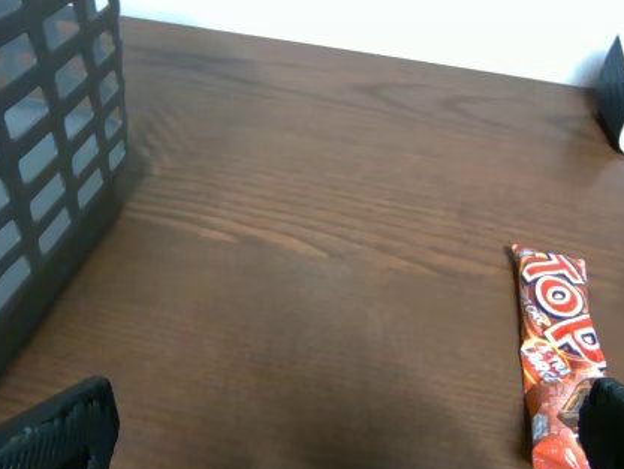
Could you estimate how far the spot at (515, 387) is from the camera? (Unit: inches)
10.2 inches

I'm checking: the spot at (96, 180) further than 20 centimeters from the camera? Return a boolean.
True

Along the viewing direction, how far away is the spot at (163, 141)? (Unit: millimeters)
411 millimeters

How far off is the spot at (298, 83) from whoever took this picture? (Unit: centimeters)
50.5 centimeters

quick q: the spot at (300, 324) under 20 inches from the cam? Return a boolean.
True

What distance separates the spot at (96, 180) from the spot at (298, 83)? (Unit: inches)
10.8 inches

